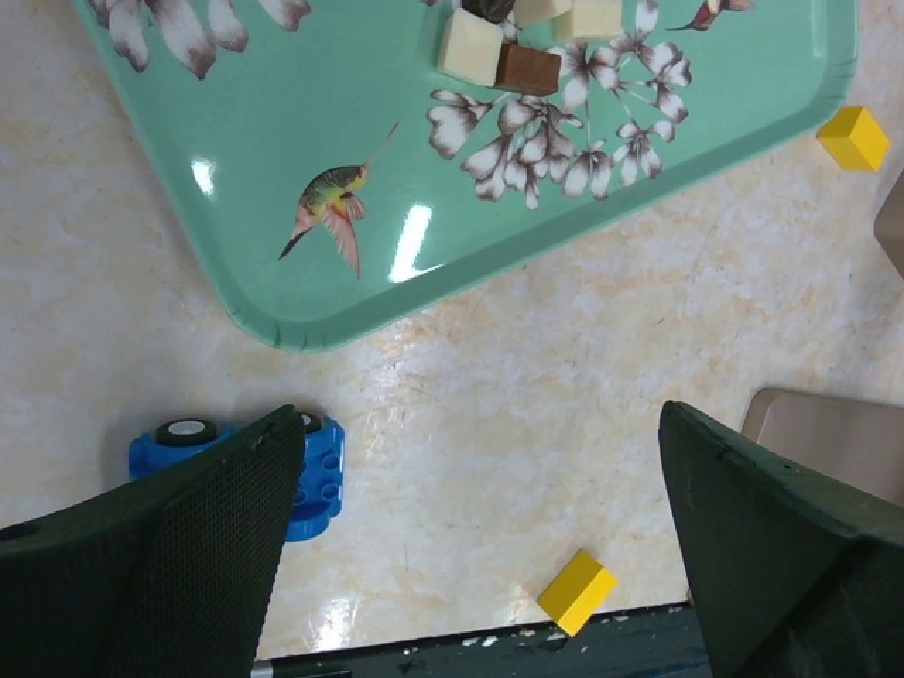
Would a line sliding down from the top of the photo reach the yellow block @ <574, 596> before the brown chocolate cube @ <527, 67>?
no
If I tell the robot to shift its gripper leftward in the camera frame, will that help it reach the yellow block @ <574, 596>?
no
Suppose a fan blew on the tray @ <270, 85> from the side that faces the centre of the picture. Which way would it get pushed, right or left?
left
